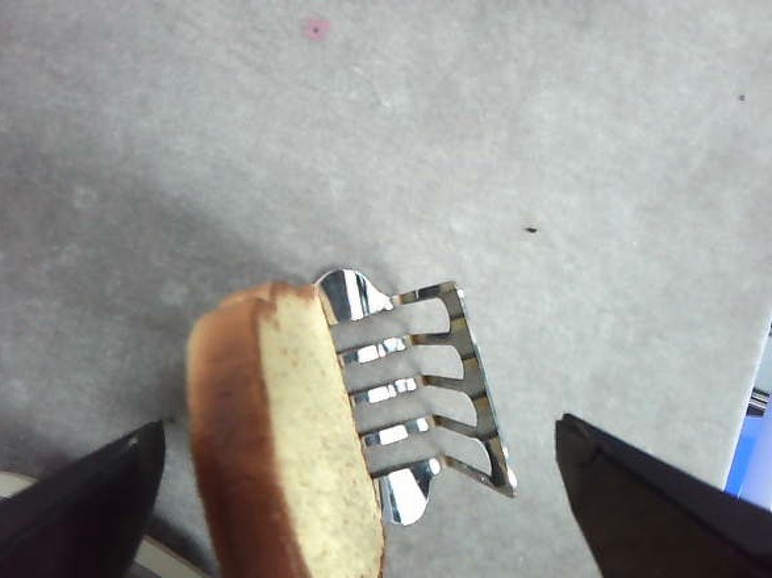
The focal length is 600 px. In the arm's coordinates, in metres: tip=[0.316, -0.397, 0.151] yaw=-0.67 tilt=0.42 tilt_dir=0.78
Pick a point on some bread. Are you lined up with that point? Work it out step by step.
Bread: pixel (286, 482)
Spot straight below the gripper: (352, 413)
Gap right in the image ≈ -0.016 m
Gap up in the image ≈ -0.007 m
Image right, in the arm's axes = (cos(yaw), sin(yaw)) = (cos(-0.67), sin(-0.67)) = (0.784, -0.621)
Image up, in the arm's axes = (-sin(yaw), cos(yaw)) = (0.621, 0.784)
Move = gap right × image right + gap up × image up = -0.016 × (0.784, -0.621) + (-0.007) × (0.621, 0.784) = (-0.017, 0.004) m
New position = tip + move = (0.316, -0.397) + (-0.017, 0.004) = (0.299, -0.393) m
Distance to move = √((-0.017)² + 0.004²) = 0.017 m
Lined up (within 0.02 m)? 0.017 < 0.02, so yes
